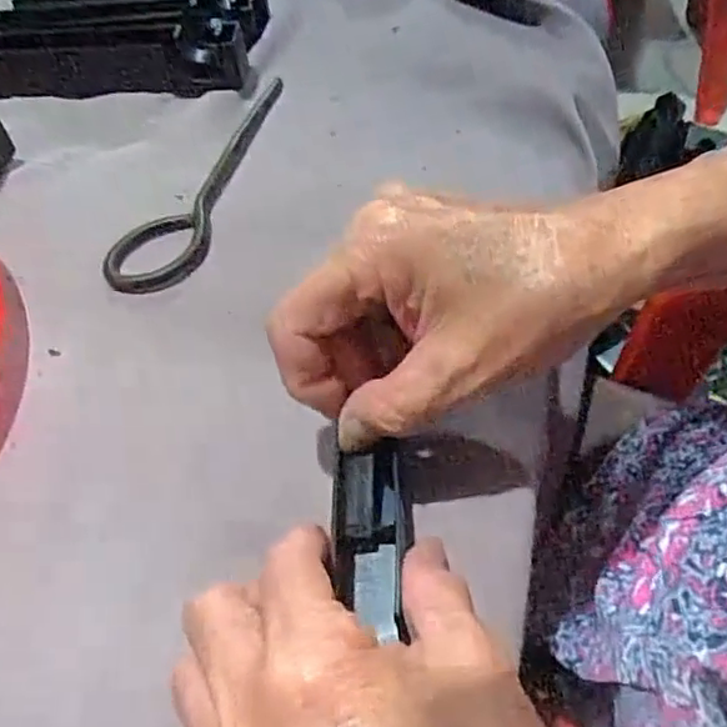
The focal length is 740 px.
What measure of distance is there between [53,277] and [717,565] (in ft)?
1.045

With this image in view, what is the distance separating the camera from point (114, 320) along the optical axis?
0.343 metres

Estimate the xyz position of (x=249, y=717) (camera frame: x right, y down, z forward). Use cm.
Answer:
(-2.7, 8.4, 17.7)

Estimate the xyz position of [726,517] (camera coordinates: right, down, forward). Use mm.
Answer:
(143, 61, 291)

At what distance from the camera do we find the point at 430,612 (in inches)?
8.41

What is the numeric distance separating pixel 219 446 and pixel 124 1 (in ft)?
1.037

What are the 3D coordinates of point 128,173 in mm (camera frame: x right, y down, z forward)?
(-128, -104, 402)

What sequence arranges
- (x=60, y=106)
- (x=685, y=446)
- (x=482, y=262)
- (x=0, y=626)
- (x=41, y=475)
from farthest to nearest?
(x=60, y=106) → (x=685, y=446) → (x=41, y=475) → (x=0, y=626) → (x=482, y=262)

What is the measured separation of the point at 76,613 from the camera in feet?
0.861

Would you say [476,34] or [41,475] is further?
[476,34]

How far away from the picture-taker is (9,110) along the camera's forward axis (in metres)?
0.435

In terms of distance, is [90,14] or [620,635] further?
[90,14]

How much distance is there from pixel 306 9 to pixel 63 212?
226 millimetres

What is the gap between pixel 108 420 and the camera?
307 mm

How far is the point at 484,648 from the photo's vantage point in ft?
0.652

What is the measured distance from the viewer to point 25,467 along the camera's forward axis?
0.962 ft

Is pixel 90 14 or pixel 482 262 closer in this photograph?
pixel 482 262

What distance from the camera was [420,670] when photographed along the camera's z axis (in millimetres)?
184

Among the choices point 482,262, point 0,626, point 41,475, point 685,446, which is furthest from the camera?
point 685,446

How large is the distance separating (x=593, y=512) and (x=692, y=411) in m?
0.080

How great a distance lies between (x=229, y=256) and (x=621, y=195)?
0.623 feet

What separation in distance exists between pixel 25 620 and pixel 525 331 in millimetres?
197

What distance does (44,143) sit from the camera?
1.358ft
